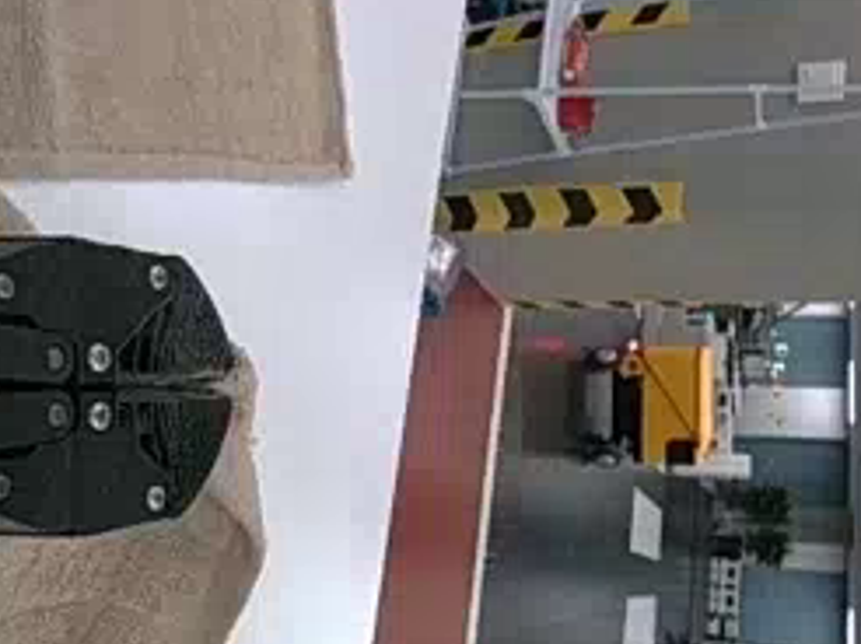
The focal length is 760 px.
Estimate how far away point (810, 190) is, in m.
2.038
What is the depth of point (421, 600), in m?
2.578
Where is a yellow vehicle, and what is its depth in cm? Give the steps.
Location: (649, 383)
Edges: (646, 463), (651, 347)
Size in pixels = sqrt((651 - 646)^2 + (463 - 347)^2) = 116 px
True size ≈ 70.7 cm
Distance from the camera = focal length * true size / size in pixels = 760 * 70.7 / 116 = 463.2 cm
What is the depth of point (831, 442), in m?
13.326
